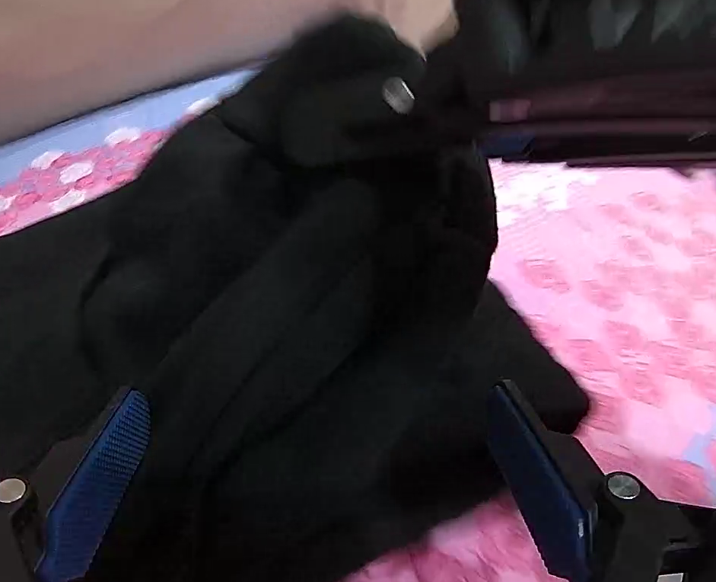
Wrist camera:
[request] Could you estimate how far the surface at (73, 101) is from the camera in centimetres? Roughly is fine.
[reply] 46
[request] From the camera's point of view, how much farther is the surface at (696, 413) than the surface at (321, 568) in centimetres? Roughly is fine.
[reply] 7
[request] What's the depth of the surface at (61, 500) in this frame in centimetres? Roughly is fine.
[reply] 7
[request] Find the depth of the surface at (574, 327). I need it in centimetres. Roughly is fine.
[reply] 28
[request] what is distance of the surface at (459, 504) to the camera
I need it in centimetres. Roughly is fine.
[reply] 18
